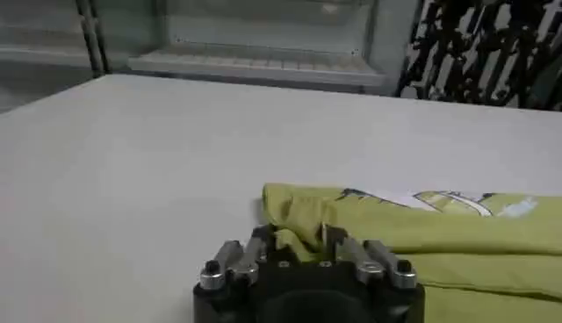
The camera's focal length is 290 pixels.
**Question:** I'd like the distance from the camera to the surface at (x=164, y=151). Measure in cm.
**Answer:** 31.4 centimeters

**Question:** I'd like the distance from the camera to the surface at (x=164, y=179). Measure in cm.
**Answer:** 27.1 centimeters

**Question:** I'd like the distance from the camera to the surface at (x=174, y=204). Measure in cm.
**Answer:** 24.3 centimeters

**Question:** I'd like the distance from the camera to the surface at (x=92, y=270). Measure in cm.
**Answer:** 18.5 centimeters

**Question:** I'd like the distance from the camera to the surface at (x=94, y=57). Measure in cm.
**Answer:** 89.6 centimeters

